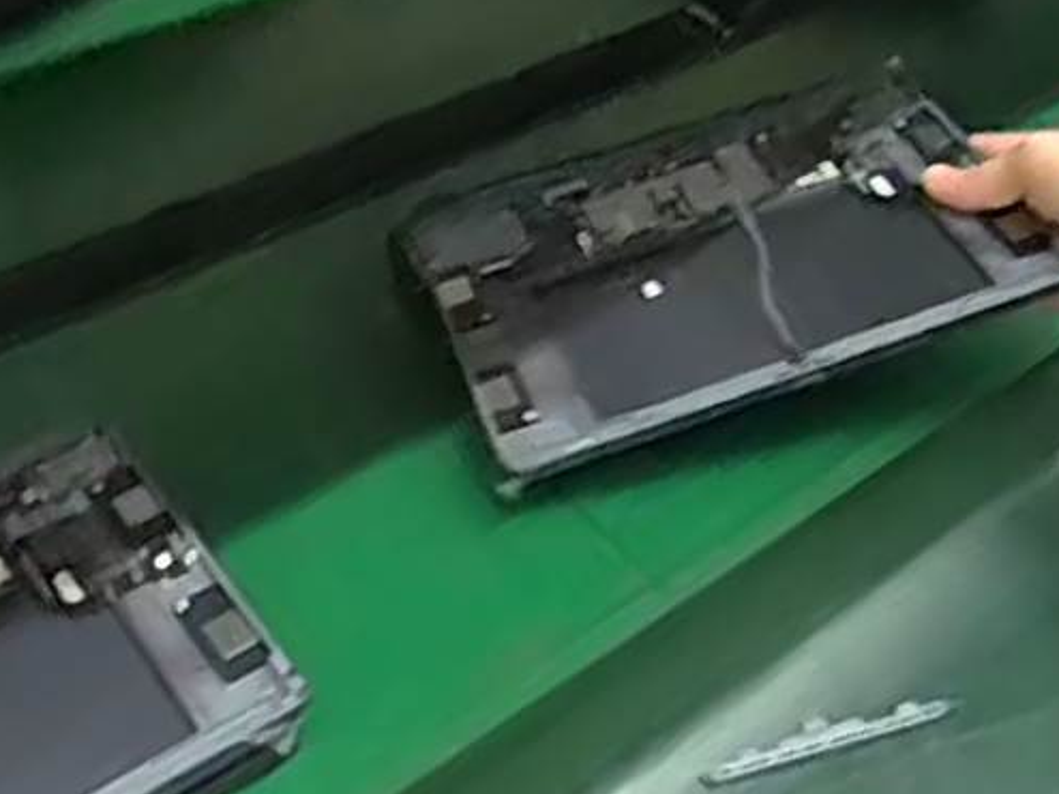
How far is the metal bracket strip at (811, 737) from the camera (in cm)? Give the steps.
Opposite edges: (698, 777), (956, 701)
True size: about 9.2 cm
Apparent size = sqrt((956 - 698)^2 + (777 - 701)^2) = 269 px
Focal length: about 1480 px
Depth = focal length * true size / apparent size = 1480 * 9.2 / 269 = 50.6 cm
